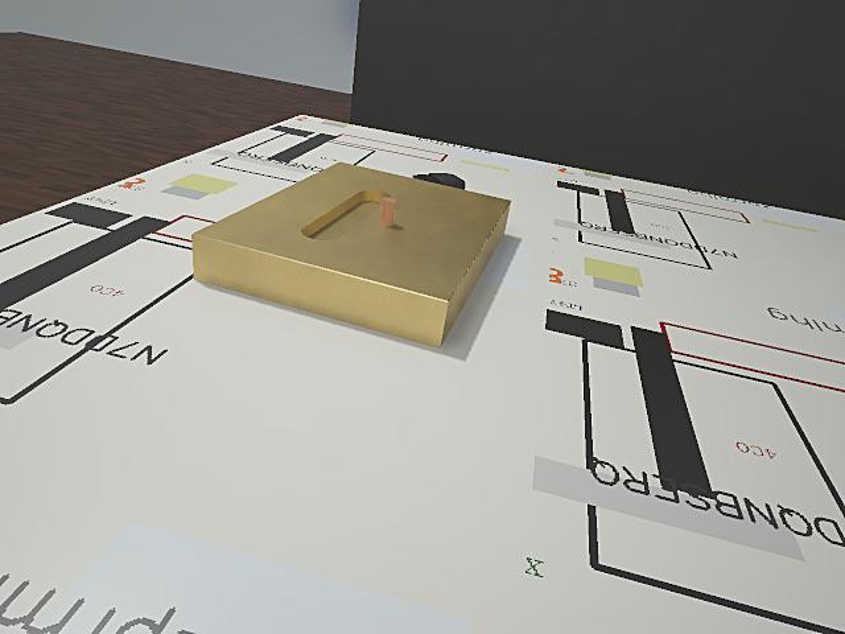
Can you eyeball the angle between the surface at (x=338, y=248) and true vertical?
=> 90 deg.
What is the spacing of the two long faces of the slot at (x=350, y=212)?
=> 19 mm.
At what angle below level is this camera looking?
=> 28 deg.
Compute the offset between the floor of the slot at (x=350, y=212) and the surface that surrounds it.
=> 7 mm.
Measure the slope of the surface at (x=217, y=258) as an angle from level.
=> 90 deg.
